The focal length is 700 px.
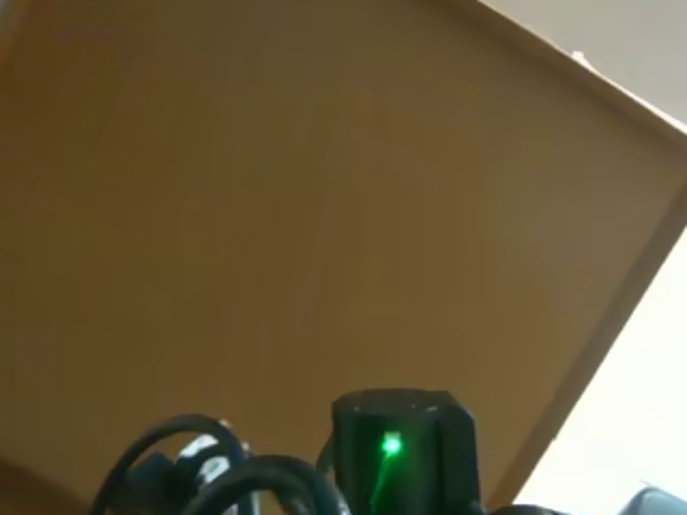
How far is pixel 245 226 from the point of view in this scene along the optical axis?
0.888 metres

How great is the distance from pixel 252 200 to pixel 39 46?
1.057 ft

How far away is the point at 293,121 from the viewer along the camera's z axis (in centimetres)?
88.2

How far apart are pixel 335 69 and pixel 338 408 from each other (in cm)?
61.8

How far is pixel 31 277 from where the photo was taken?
886mm

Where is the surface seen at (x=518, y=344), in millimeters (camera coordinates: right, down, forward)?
(226, 113, 896)

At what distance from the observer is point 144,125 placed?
883 mm

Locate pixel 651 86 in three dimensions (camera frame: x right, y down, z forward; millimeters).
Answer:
(1110, -612, 2542)

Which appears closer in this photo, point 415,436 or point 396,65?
point 415,436

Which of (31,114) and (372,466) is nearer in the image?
(372,466)

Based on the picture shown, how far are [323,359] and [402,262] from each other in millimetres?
160

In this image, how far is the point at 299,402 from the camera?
89.6 cm

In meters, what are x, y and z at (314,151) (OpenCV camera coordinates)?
(-0.036, -0.131, 0.884)

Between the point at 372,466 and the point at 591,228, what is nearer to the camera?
the point at 372,466

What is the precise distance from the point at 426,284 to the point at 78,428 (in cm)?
48.8

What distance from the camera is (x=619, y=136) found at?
2.884 feet

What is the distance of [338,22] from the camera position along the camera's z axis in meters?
0.875

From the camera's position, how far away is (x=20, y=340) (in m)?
0.888

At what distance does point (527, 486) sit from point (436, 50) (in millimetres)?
570

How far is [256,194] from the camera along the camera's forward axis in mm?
886

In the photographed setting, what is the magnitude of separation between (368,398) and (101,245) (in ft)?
2.059
